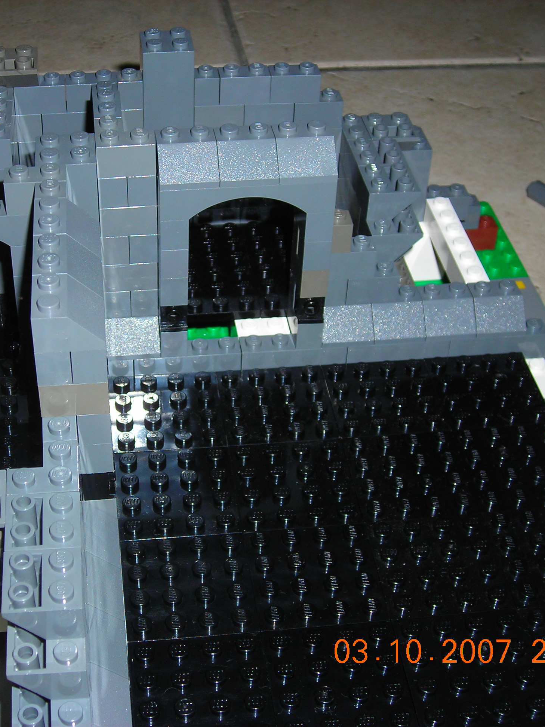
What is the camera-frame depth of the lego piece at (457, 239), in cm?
37.2
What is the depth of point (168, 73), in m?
0.351
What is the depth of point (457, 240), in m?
0.368
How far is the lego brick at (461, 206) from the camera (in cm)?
40.5
